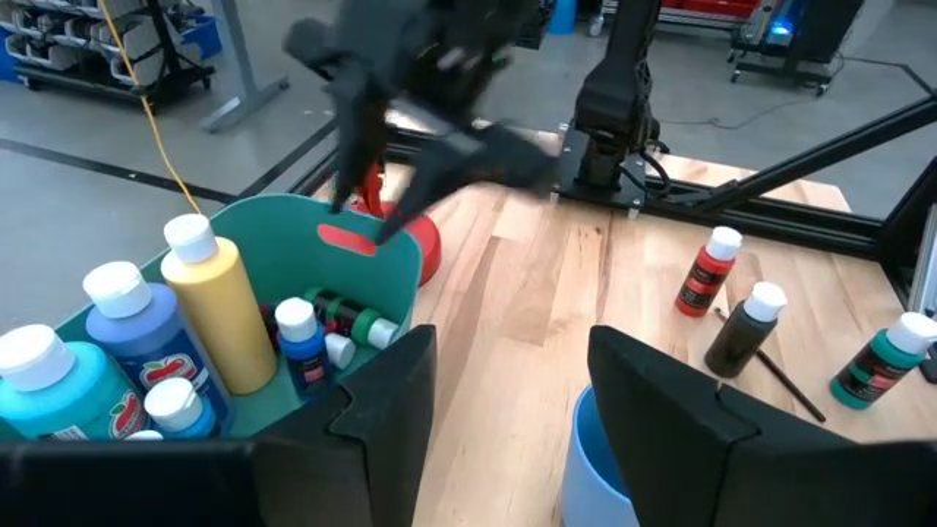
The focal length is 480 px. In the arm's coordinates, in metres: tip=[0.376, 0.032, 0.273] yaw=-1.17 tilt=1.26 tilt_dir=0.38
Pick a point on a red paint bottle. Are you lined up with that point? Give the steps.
Red paint bottle: at (713, 262)
Where the gripper would land if it went straight down: below the picture
Error right in the picture ≈ 0.236 m
Error up in the picture ≈ 0.292 m
Picture right, in the arm's axes = (cos(yaw), sin(yaw)) = (cos(-1.17), sin(-1.17)) = (0.390, -0.921)
Picture up, in the arm's axes = (-sin(yaw), cos(yaw)) = (0.921, 0.390)
Move = error right × picture right + error up × picture up = 0.236 × (0.390, -0.921) + 0.292 × (0.921, 0.390) = (0.361, -0.103) m
Target = tip + move = (0.376, 0.032) + (0.361, -0.103) = (0.737, -0.071) m
Length of the move = √(0.361² + (-0.103)²) = 0.375 m
Lined up (within 0.02 m)? 0.375 ≥ 0.02, so no
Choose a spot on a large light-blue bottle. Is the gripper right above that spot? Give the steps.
Large light-blue bottle: at (69, 400)
Where the gripper would land if it went straight down: below the picture
Error right in the picture ≈ -0.217 m
Error up in the picture ≈ 0.079 m
Picture right, in the arm's axes = (cos(yaw), sin(yaw)) = (cos(-1.17), sin(-1.17)) = (0.390, -0.921)
Picture up, in the arm's axes = (-sin(yaw), cos(yaw)) = (0.921, 0.390)
Move = error right × picture right + error up × picture up = -0.217 × (0.390, -0.921) + 0.079 × (0.921, 0.390) = (-0.012, 0.231) m
Target = tip + move = (0.376, 0.032) + (-0.012, 0.231) = (0.364, 0.263) m
Length of the move = √((-0.012)² + 0.231²) = 0.231 m
Lined up (within 0.02 m)? 0.231 ≥ 0.02, so no
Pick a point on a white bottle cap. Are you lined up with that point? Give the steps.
White bottle cap: at (186, 232)
Where the gripper would land if it went straight down: below the picture
Error right in the picture ≈ -0.195 m
Error up in the picture ≈ 0.187 m
Picture right, in the arm's axes = (cos(yaw), sin(yaw)) = (cos(-1.17), sin(-1.17)) = (0.390, -0.921)
Picture up, in the arm's axes = (-sin(yaw), cos(yaw)) = (0.921, 0.390)
Move = error right × picture right + error up × picture up = -0.195 × (0.390, -0.921) + 0.187 × (0.921, 0.390) = (0.096, 0.253) m
Target = tip + move = (0.376, 0.032) + (0.096, 0.253) = (0.472, 0.285) m
Length of the move = √(0.096² + 0.253²) = 0.271 m
Lined up (within 0.02 m)? 0.271 ≥ 0.02, so no
